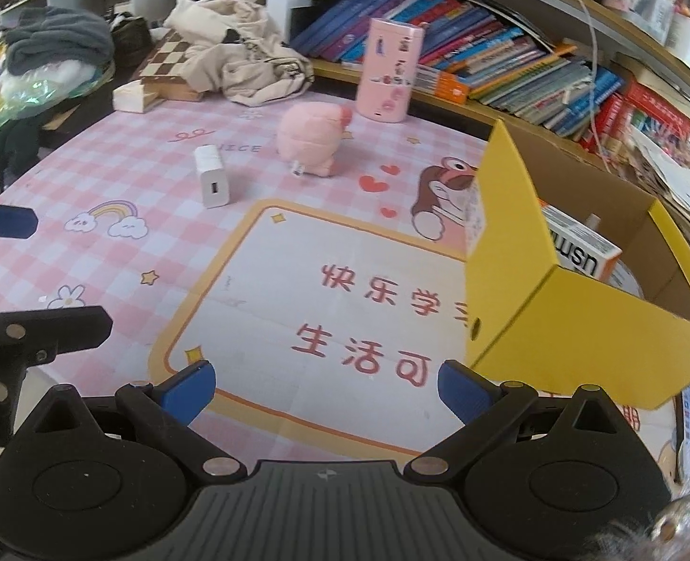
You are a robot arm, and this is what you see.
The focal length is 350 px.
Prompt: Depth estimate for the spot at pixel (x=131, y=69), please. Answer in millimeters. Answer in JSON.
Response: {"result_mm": 490}

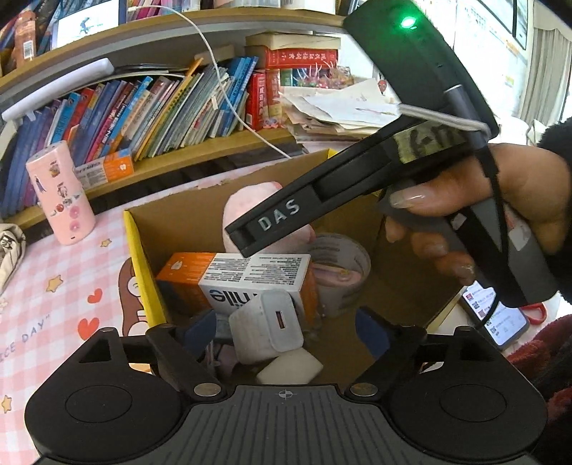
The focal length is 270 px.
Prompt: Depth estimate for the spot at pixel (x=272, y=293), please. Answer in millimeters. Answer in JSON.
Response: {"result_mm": 191}

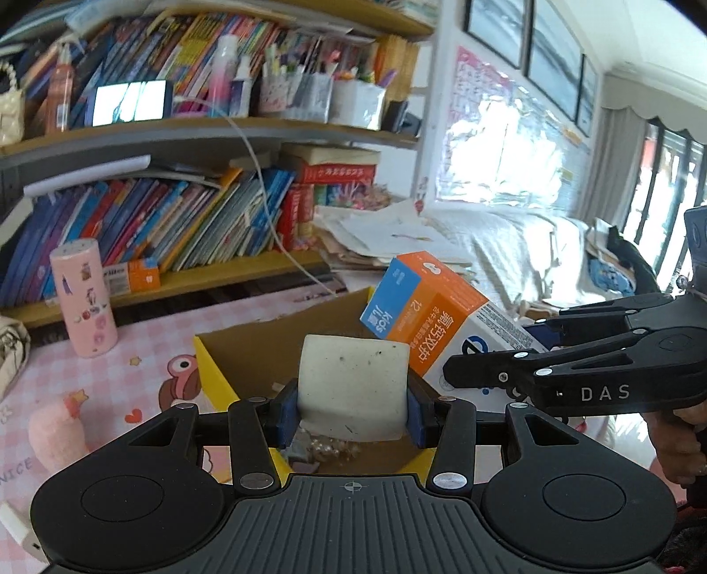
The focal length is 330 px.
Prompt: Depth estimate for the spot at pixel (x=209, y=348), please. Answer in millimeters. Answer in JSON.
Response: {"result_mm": 310}

